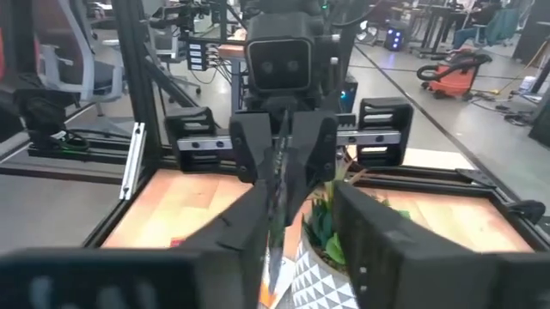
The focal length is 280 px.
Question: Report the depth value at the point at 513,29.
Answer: approximately 3907 millimetres

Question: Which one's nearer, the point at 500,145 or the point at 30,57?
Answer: the point at 30,57

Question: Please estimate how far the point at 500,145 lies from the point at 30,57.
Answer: approximately 3302 millimetres

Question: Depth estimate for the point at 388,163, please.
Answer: approximately 227 millimetres

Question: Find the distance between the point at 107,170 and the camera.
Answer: approximately 603 millimetres

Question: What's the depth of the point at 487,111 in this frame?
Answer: approximately 3355 millimetres

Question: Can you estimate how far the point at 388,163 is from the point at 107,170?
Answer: approximately 588 millimetres

